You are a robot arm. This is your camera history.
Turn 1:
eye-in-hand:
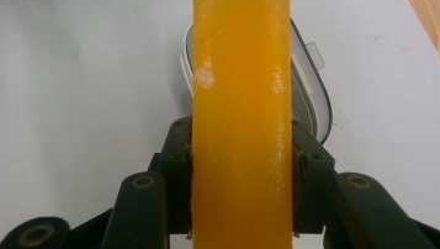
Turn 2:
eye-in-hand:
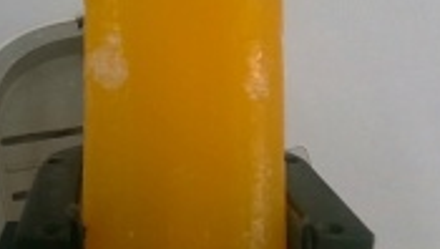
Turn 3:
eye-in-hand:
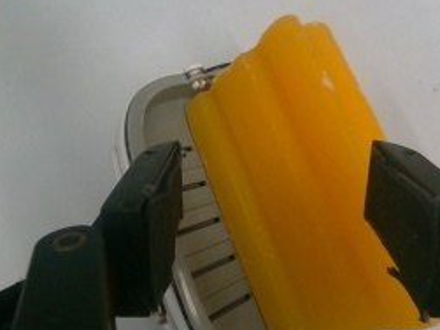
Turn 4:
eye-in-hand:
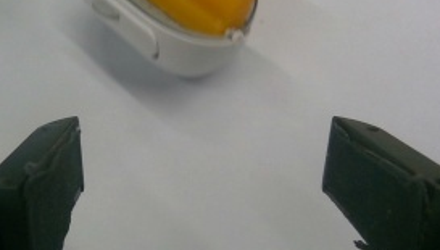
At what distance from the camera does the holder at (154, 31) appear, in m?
about 0.206 metres

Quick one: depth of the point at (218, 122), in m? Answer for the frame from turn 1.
about 0.079 metres

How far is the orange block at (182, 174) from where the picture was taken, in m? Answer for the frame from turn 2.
about 0.078 metres

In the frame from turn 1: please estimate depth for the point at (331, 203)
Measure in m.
about 0.074 metres

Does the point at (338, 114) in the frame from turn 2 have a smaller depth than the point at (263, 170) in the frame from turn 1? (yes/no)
no

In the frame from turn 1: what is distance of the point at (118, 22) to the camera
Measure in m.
about 0.245 metres

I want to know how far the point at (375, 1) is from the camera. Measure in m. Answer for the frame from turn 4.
about 0.304 metres

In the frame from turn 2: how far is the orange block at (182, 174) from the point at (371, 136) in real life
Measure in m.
about 0.156 metres

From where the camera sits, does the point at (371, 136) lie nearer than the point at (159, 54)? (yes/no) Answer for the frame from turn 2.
no

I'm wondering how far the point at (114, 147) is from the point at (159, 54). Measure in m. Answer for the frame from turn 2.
about 0.015 metres

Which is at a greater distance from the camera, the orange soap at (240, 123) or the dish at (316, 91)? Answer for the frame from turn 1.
the dish

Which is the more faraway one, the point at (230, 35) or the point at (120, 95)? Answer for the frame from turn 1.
the point at (120, 95)

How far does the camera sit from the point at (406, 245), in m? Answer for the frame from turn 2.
about 0.214 metres

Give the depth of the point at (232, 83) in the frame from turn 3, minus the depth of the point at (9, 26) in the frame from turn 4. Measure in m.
-0.105 metres

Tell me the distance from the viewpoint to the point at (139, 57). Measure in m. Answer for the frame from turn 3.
about 0.220 metres

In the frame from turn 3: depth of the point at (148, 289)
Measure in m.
about 0.076 metres

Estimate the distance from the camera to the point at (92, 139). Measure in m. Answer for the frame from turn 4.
about 0.225 metres

